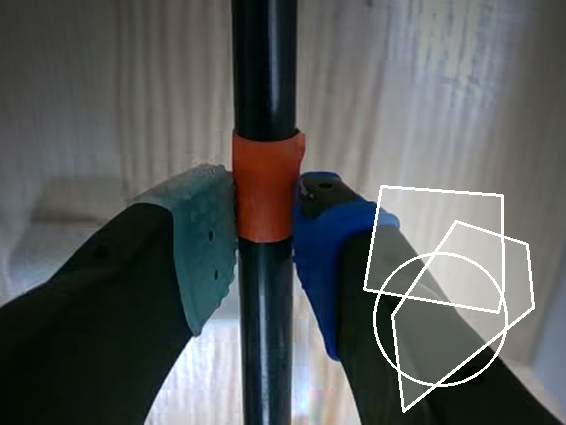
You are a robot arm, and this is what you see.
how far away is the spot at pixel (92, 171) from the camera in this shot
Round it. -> From the viewpoint of this photo, the spot at pixel (92, 171) is 7 inches away.
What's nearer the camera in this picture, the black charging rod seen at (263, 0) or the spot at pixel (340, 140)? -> Of the spot at pixel (340, 140) and the black charging rod seen at (263, 0), the one nearer the lens is the black charging rod seen at (263, 0).
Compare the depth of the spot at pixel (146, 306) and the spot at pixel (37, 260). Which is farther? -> In terms of distance to the camera, between the spot at pixel (146, 306) and the spot at pixel (37, 260) the larger belongs to the spot at pixel (37, 260).
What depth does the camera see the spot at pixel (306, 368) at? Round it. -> In this image, the depth of the spot at pixel (306, 368) is roughly 9 inches.
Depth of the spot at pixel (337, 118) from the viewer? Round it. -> The spot at pixel (337, 118) is at a depth of 7 inches.
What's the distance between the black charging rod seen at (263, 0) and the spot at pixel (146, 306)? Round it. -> The black charging rod seen at (263, 0) and the spot at pixel (146, 306) are 2 inches apart.
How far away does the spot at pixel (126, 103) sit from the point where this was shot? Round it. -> The distance from the camera to the spot at pixel (126, 103) is 7 inches.
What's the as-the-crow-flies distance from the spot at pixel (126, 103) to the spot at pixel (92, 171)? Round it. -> The distance from the spot at pixel (126, 103) to the spot at pixel (92, 171) is 1 inch.
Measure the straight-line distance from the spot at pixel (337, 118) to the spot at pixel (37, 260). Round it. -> The distance separating the spot at pixel (337, 118) and the spot at pixel (37, 260) is roughly 4 inches.
